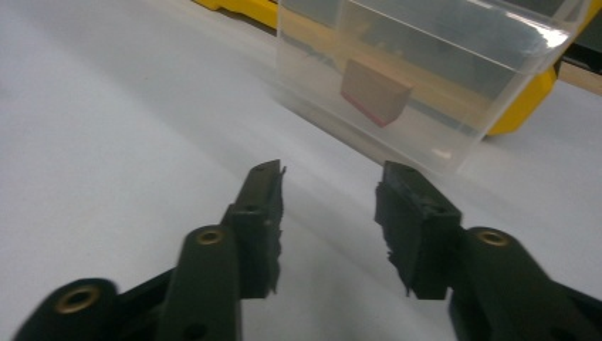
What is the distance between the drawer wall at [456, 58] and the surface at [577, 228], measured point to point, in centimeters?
13.6 centimeters
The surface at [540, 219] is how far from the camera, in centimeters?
17.3 centimeters
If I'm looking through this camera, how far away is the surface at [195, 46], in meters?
0.247 meters
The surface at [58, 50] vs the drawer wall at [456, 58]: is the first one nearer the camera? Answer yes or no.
no
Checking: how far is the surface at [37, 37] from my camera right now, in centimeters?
23.0 centimeters
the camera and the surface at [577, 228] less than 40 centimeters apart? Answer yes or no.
yes
